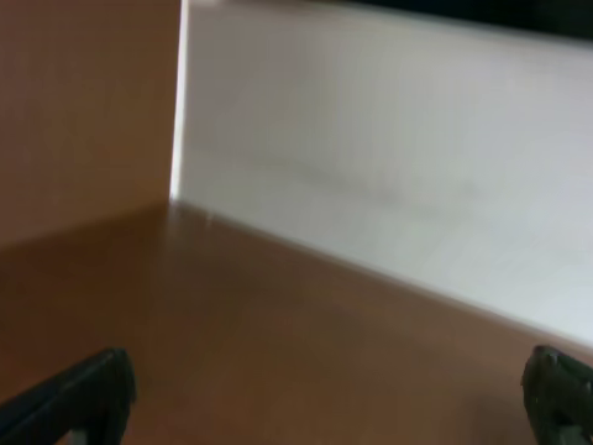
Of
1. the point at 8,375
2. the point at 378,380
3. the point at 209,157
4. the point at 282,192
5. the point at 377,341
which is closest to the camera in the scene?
the point at 8,375

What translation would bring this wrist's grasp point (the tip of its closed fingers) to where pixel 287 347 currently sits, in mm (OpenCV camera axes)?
(-18, 103, 347)

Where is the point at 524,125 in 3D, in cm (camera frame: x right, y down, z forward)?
(30.7, -13.1, 51.3)

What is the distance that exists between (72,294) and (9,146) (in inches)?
7.99

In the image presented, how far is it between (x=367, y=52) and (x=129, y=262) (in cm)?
44.8

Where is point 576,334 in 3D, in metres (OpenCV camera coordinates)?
(0.408, 0.164, 0.546)

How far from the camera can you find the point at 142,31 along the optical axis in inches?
25.43

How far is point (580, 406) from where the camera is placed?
0.070 m

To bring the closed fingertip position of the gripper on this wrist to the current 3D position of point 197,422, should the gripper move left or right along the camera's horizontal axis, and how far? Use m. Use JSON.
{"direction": "left", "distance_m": 0.089}

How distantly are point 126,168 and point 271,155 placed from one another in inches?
9.38

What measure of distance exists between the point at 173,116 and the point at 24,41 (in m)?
0.277

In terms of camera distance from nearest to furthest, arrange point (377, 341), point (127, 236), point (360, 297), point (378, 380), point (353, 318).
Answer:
1. point (378, 380)
2. point (377, 341)
3. point (353, 318)
4. point (360, 297)
5. point (127, 236)

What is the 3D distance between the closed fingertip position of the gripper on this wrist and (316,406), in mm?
307

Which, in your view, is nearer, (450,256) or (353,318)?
(353,318)

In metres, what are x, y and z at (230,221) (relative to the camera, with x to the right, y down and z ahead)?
(-0.120, -0.001, 0.756)

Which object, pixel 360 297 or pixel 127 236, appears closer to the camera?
pixel 360 297

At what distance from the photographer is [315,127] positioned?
65.1 cm

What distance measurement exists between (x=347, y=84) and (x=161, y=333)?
43.2cm

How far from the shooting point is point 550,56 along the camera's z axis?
48.1 centimetres

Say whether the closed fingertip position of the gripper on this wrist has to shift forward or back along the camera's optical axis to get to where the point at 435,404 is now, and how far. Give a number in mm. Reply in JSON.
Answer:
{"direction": "forward", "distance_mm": 295}

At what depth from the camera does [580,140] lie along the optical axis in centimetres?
48.7

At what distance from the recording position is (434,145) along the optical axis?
0.572 metres

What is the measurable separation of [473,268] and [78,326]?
51.8cm

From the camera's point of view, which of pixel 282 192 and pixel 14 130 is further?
pixel 282 192

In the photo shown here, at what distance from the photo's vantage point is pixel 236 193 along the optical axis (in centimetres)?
75.3

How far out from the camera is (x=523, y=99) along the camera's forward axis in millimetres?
506

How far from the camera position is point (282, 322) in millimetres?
485
